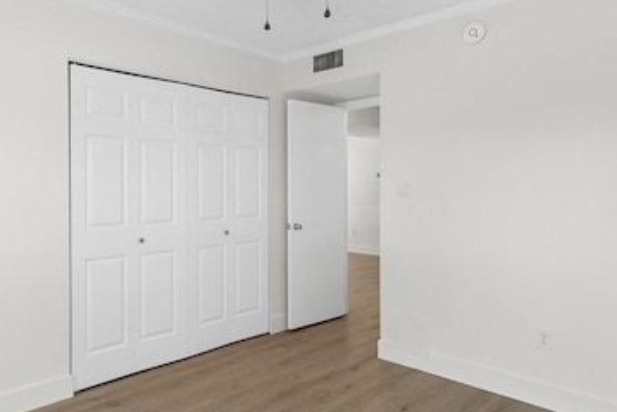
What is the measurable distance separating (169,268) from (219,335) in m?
0.74

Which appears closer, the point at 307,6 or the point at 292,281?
the point at 307,6

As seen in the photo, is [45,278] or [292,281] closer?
[45,278]

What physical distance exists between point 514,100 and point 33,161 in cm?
292

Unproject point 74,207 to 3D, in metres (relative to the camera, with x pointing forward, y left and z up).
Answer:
(2.67, 1.47, -0.01)

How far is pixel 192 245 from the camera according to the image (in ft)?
11.1

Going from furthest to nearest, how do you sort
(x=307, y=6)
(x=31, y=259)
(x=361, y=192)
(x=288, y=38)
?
(x=361, y=192), (x=288, y=38), (x=307, y=6), (x=31, y=259)

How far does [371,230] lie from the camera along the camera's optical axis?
343 inches

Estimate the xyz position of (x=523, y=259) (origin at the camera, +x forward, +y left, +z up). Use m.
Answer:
(3.02, -1.27, -0.32)

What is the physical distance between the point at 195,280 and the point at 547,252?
231 centimetres

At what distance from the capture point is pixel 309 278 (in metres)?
4.23

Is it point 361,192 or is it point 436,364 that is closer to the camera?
point 436,364

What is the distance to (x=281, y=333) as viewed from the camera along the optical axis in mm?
4030

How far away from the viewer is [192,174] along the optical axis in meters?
3.36

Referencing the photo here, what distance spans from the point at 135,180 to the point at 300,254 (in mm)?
1706

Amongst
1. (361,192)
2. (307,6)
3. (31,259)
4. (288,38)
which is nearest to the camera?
(31,259)

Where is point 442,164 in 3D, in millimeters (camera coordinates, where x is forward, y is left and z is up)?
(3303, -879, 286)

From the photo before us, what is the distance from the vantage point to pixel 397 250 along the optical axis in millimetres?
3496

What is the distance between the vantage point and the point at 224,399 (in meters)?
2.75

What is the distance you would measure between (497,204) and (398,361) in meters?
1.31

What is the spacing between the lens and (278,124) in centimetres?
410

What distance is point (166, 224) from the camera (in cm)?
320

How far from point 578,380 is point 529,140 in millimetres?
1388
